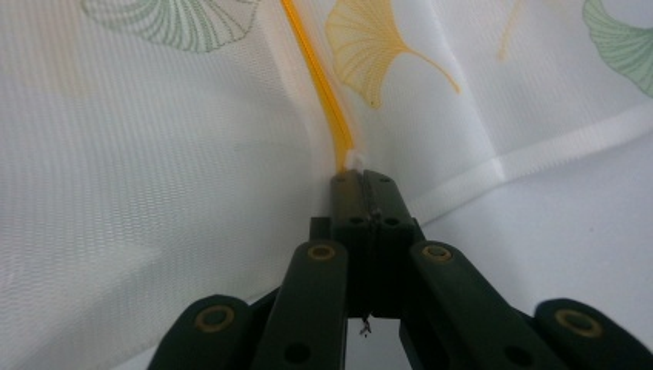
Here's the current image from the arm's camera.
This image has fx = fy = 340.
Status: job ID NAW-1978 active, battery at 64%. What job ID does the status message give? The job ID is NAW-1978.
Which would the camera see as farther away: pixel [294, 233] or the spot at pixel [538, 145]? Reply in plain English. Of pixel [294, 233] and the spot at pixel [538, 145], the more distant from the viewpoint is the spot at pixel [538, 145].
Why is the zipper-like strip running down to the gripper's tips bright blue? The strip running to the gripper's tips is actually yellow-orange, not blue.
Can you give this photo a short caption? Black gripper at a leaf-patterned white mesh fabric
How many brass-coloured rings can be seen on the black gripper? There are four brass-coloured rings on the gripper.
